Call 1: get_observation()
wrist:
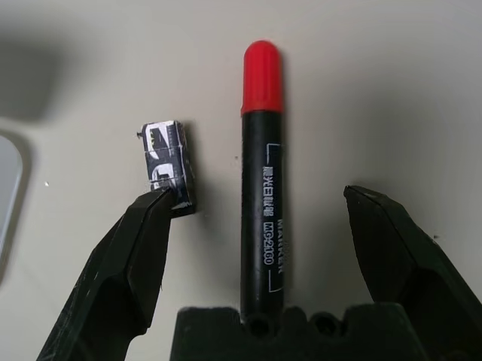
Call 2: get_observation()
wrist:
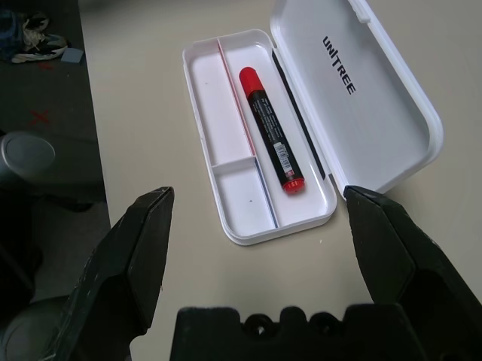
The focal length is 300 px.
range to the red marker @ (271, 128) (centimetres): 24.3
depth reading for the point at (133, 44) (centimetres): 30.2
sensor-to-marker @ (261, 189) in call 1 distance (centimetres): 12.0
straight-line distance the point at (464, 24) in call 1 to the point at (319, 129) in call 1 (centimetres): 7.9
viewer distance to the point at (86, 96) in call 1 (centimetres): 14.9
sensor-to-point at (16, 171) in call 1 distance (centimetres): 14.5
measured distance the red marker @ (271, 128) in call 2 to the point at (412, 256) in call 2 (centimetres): 17.8
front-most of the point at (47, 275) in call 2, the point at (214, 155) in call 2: point at (214, 155) in call 2
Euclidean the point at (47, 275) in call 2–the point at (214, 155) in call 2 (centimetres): 95.0
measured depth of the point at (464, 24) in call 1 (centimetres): 13.1
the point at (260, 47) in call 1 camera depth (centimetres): 12.7
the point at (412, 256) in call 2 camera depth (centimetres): 7.8
